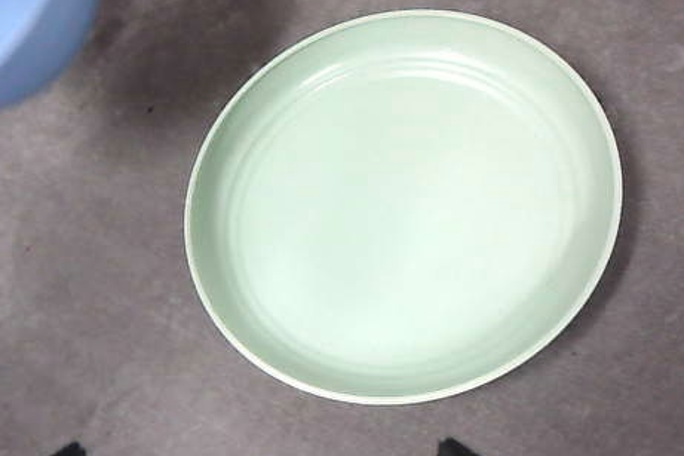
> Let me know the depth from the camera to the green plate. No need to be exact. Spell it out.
thirty-four centimetres
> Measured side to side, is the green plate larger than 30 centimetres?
no
